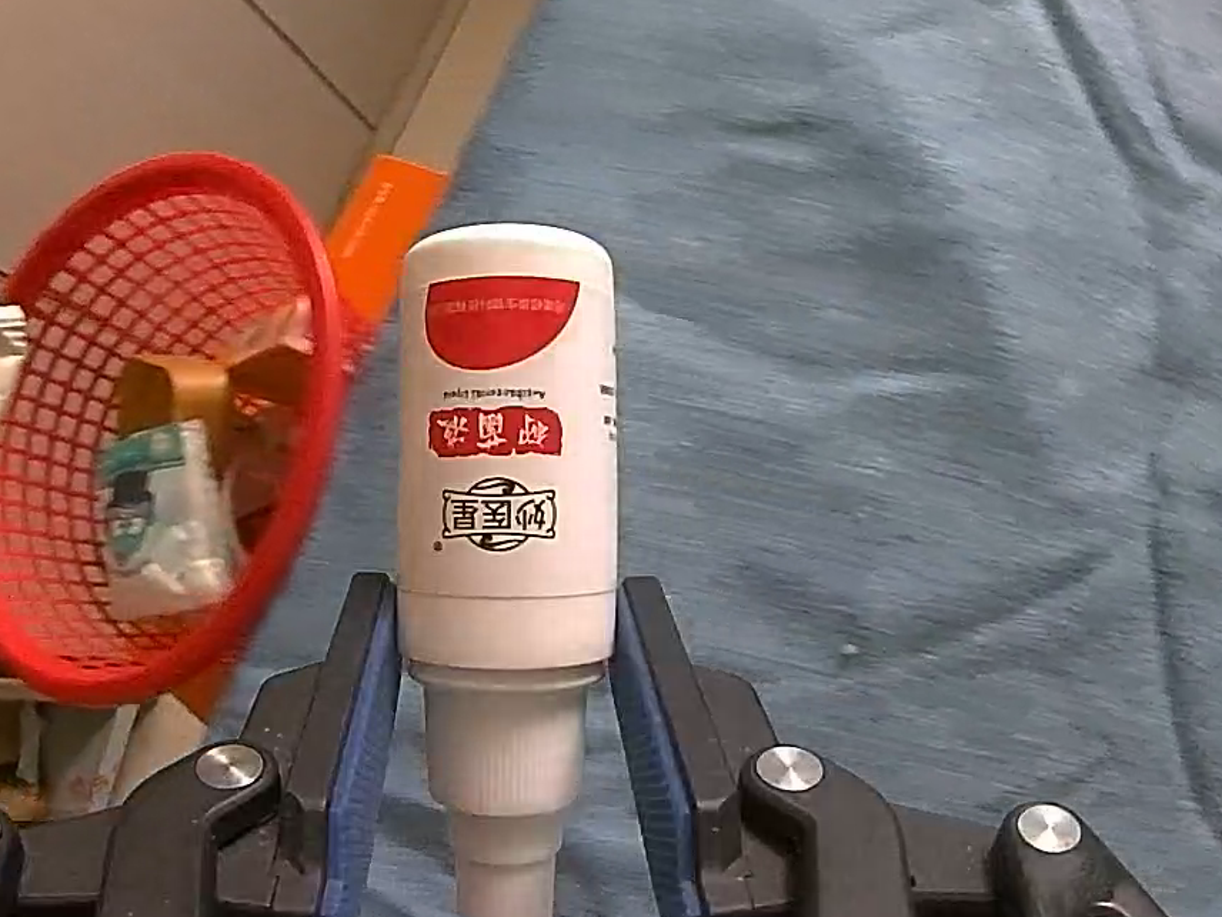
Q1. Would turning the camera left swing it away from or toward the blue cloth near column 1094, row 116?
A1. away from

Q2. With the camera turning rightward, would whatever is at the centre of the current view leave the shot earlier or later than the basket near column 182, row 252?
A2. later

